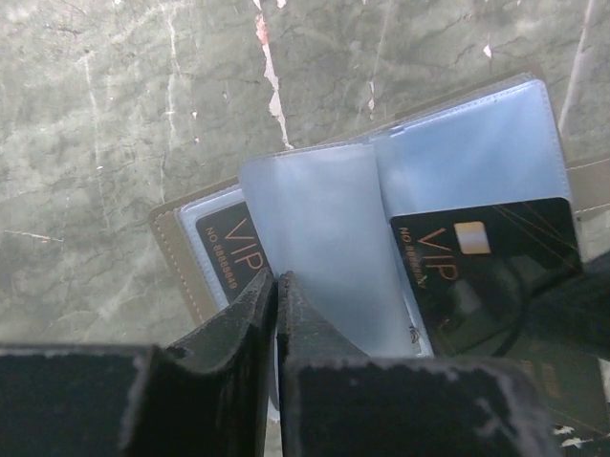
the black credit card at (488, 253) width, estimated (cm) ... 5.3
camera-to-black credit card at (488, 253) distance (cm) ... 12.7
